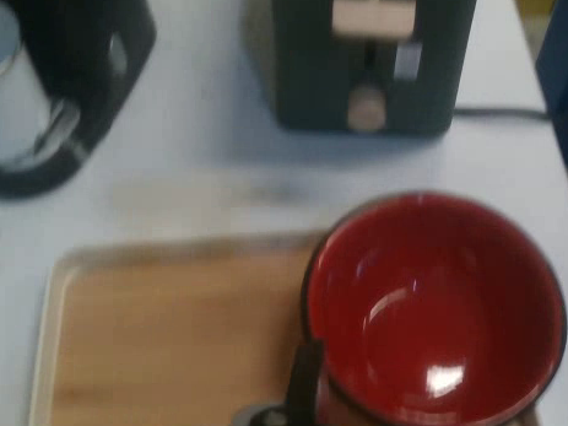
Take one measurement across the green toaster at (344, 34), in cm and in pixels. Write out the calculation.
True size ≈ 12.5 cm
Endpoints: (275, 34), (469, 34)
Size in pixels = 469 - 275 = 194 px
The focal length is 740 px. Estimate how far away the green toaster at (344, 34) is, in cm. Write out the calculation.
Depth = focal length × true size / size in pixels = 740 × 12.5 / 194 = 47.7 cm
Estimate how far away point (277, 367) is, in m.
0.47
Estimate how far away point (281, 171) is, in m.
0.55
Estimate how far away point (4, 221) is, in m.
0.51
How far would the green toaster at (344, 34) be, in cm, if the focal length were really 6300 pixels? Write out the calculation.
Depth = focal length × true size / size in pixels = 6300 × 12.5 / 194 = 405.9 cm
